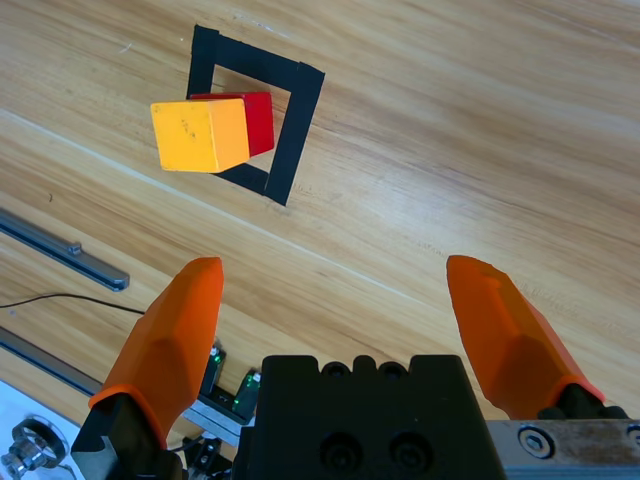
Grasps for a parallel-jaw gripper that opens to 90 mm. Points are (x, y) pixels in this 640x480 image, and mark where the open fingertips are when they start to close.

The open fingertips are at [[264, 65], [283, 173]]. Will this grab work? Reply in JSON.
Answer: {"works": false, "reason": "misses"}

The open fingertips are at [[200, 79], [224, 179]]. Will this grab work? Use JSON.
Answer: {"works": true}

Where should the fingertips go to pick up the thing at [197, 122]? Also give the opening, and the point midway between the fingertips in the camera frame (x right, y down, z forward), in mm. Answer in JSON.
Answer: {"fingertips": [[215, 188], [219, 63]], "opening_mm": 78, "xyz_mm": [-65, -75, 249]}

